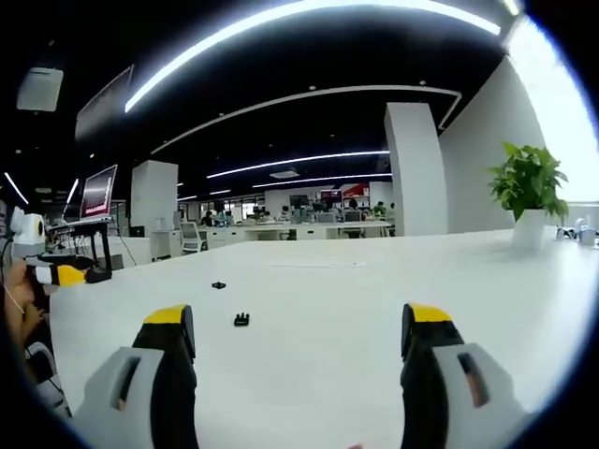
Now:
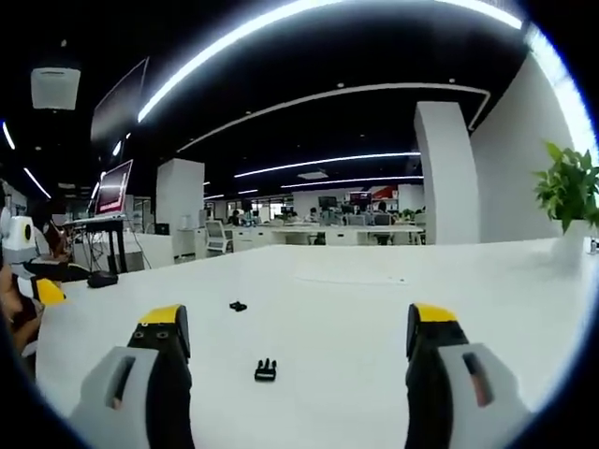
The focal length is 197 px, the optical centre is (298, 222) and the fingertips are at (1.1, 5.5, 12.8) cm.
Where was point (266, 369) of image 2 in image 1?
[242, 320]
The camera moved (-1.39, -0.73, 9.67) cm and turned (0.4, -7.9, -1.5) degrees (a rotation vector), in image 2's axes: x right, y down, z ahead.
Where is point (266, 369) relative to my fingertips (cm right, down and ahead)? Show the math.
In image 1: (242, 320)
Lens distortion: too large to triangulate
Estimated depth ≈ 15.6 cm
Right of the camera ≈ -3.3 cm
Down from the camera ≈ 14.7 cm
Offset = (right, down, depth) − fingertips = (-3.3, 14.7, 15.6) − (1.1, 5.5, 12.8) = (-4.4, 9.2, 2.8) cm
Between the fingers? no
